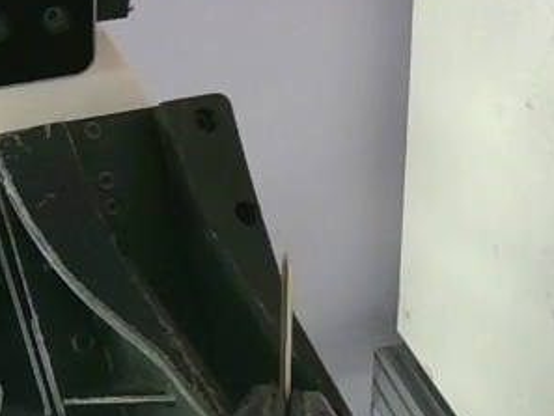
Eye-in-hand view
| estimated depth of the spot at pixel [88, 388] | 23 cm |
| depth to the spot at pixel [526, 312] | 47 cm |
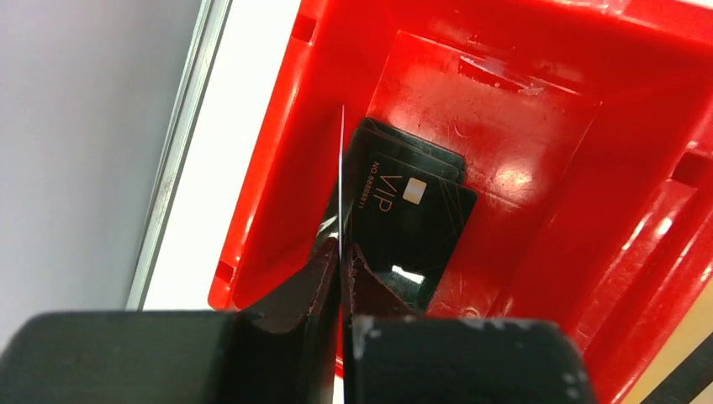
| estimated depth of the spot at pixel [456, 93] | 17 cm |
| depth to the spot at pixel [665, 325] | 9 cm |
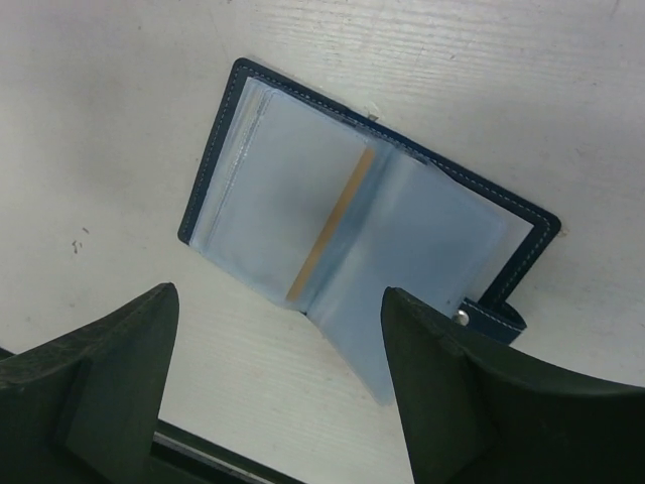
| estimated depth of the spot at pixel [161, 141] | 23 cm |
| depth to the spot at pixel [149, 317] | 11 cm |
